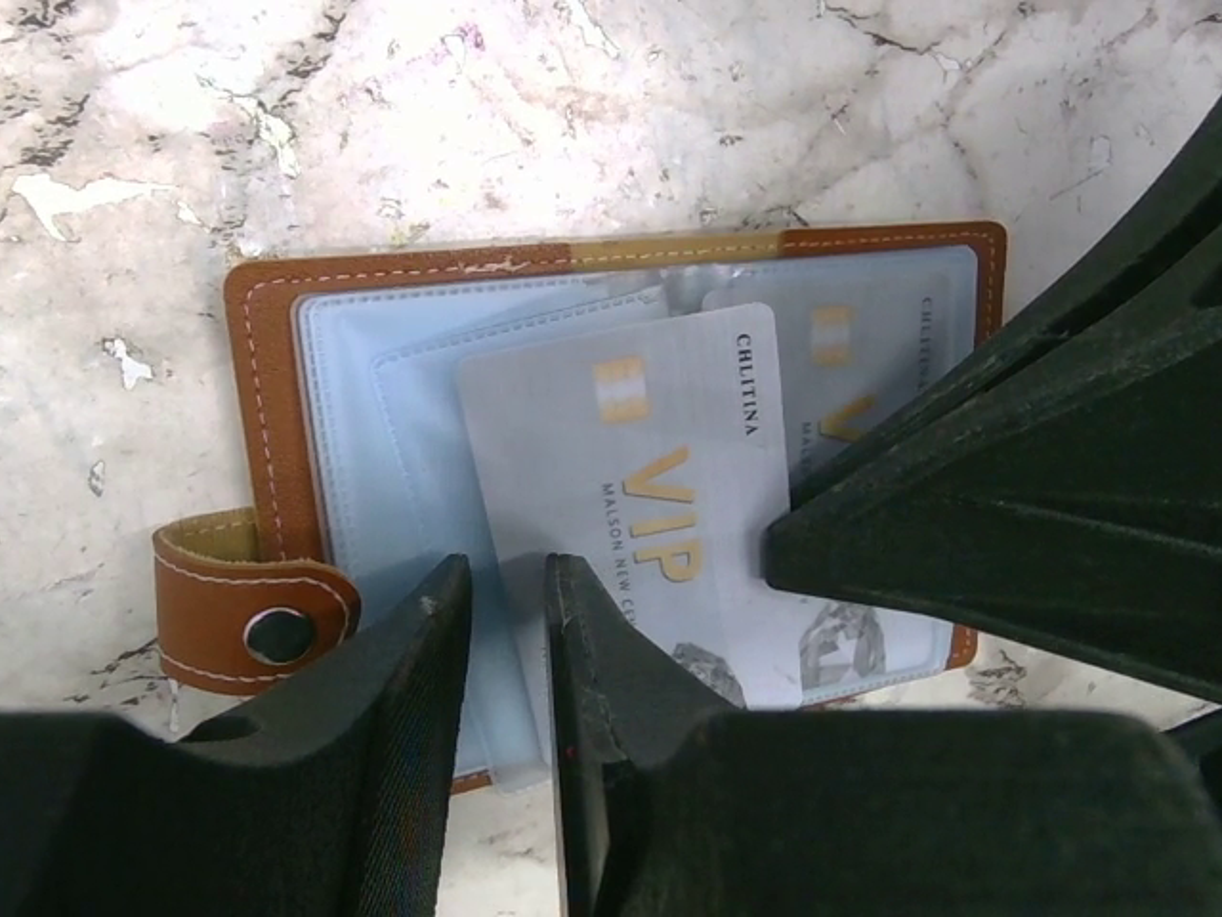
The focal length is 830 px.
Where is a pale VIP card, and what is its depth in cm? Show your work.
Pixel: (625, 425)
Endpoints: (491, 527), (788, 504)
Size in pixels = √((788 − 491)² + (527 − 504)²) = 298 px
Real size ≈ 5.5 cm
Depth = focal length × real size / size in pixels = 830 × 5.5 / 298 = 15.3 cm
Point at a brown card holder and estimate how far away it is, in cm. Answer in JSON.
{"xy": [243, 568], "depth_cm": 12.6}
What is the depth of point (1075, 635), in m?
0.131
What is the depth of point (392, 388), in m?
0.142
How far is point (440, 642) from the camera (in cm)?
10.9
